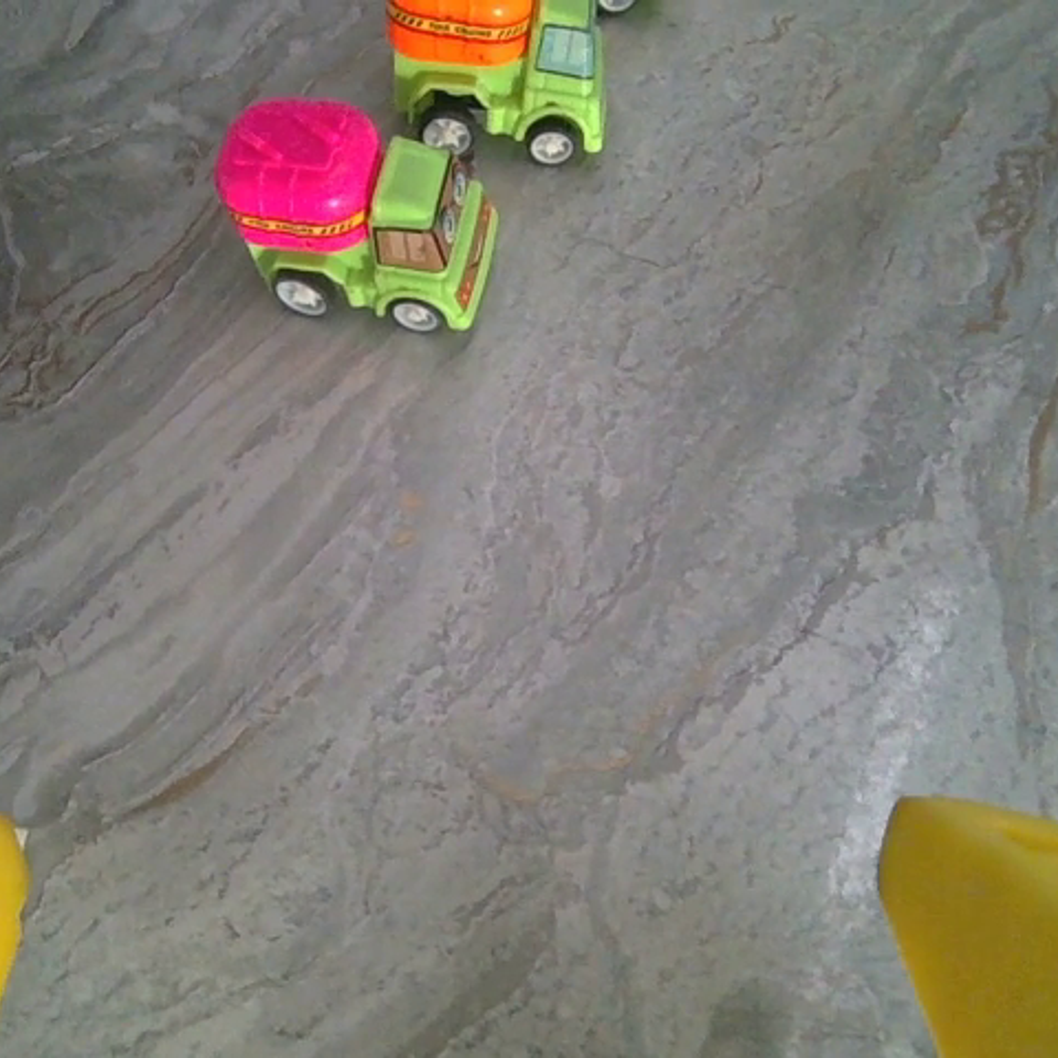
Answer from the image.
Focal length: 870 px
Which word wrongly describes where the orange-topped truck seen at <505, 67> is relative to the pink toy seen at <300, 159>, right or left?
1) right
2) left
2
If the two vertical halves of the frame changed places, would the pink toy be found to the right of the centre line?
1) no
2) yes
2
If air were blown at the pink-topped truck seen at <360, 221> from the outside inward toward the photo's middle, which way would the pink-topped truck seen at <360, 221> be pushed, right or left?
1) right
2) left
1
